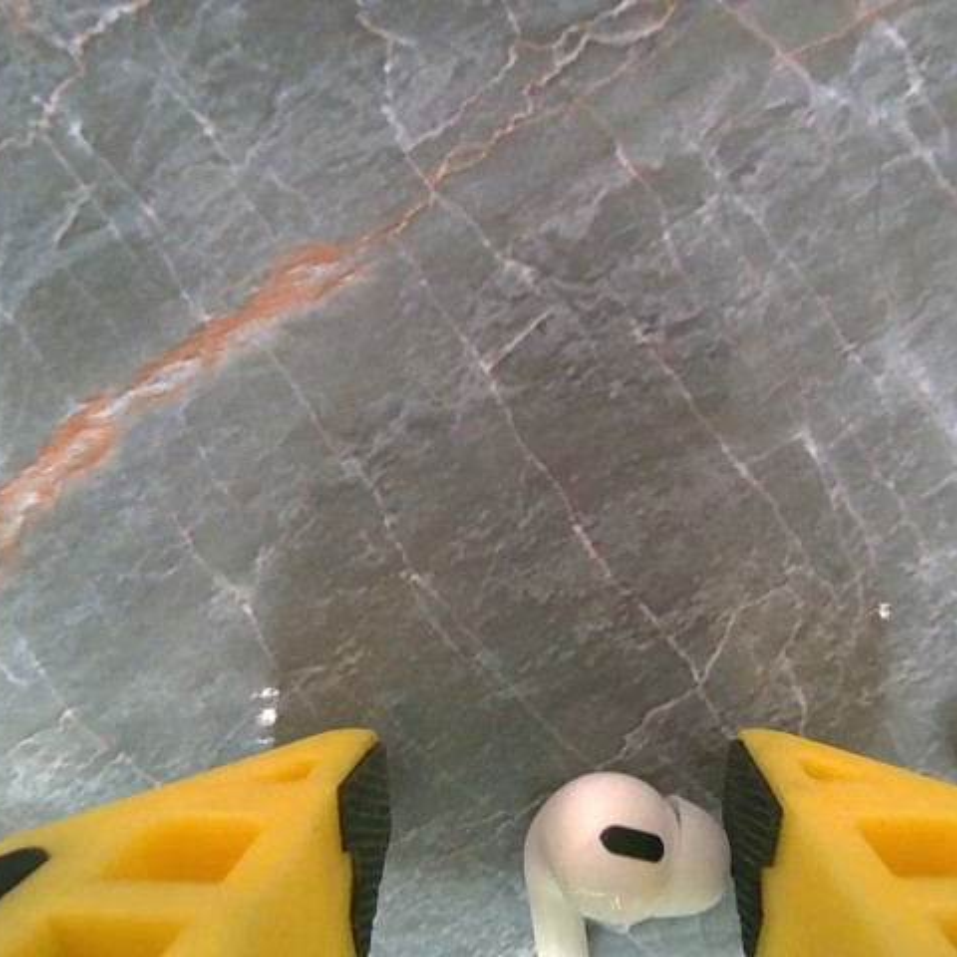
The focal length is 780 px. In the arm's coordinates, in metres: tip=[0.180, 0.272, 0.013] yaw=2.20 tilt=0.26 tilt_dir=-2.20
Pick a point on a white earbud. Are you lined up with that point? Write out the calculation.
White earbud: pixel (623, 856)
Spot straight below the gripper: (557, 765)
Error right in the image ~ 0.007 m
Error up in the image ~ -0.005 m
Image right, in the arm's axes = (cos(yaw), sin(yaw)) = (cos(2.20), sin(2.20)) = (-0.589, 0.808)
Image up, in the arm's axes = (-sin(yaw), cos(yaw)) = (-0.808, -0.589)
Move = error right * image right + error up * image up = 0.007 * (-0.589, 0.808) + (-0.005) * (-0.808, -0.589) = (0.000, 0.009) m
New position = tip + move = (0.180, 0.272) + (0.000, 0.009) = (0.180, 0.281) m
Distance to move = sqrt(0.000**2 + 0.009**2) = 0.009 m
Lined up (within 0.02 m)? 0.009 < 0.02, so yes
